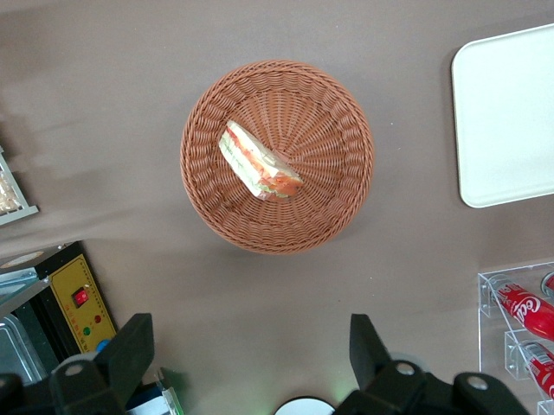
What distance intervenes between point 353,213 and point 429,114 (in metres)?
0.207

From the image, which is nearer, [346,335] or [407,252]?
[407,252]

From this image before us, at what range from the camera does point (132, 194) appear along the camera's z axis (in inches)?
22.90

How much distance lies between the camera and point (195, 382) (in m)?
0.683

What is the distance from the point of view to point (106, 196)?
583 millimetres

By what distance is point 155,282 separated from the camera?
625mm

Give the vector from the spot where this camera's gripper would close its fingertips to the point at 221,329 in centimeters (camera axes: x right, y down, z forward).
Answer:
(-10.1, 17.7, 48.7)

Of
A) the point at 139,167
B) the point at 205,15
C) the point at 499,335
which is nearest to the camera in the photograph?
the point at 205,15

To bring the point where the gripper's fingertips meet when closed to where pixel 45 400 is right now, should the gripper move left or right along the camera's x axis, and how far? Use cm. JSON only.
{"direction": "left", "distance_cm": 5.6}

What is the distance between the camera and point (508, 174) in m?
0.564

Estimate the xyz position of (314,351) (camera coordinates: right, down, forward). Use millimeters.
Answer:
(70, 276, 661)

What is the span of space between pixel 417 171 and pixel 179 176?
404 millimetres

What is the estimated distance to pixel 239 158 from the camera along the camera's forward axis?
48.1 cm

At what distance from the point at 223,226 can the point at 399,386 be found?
1.532ft

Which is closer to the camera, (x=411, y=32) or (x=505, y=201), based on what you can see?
(x=411, y=32)

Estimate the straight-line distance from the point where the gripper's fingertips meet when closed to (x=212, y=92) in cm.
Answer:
39.9

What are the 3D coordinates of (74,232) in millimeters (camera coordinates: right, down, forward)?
(-368, 36, 601)

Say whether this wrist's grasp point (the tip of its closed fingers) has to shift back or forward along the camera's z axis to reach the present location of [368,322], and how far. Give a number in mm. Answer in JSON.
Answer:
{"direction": "back", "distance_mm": 27}

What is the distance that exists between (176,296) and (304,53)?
0.484 meters

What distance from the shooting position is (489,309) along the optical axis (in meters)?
0.628

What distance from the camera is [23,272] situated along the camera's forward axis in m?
0.499

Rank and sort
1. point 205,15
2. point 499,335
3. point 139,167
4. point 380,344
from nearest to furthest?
1. point 380,344
2. point 205,15
3. point 139,167
4. point 499,335

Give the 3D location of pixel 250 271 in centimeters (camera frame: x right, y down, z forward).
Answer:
(-5.3, 11.0, 61.8)

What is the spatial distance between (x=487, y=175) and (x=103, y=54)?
656 mm

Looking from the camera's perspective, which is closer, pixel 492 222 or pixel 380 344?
pixel 380 344

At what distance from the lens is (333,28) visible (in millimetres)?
511

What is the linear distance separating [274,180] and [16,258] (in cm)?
49.0
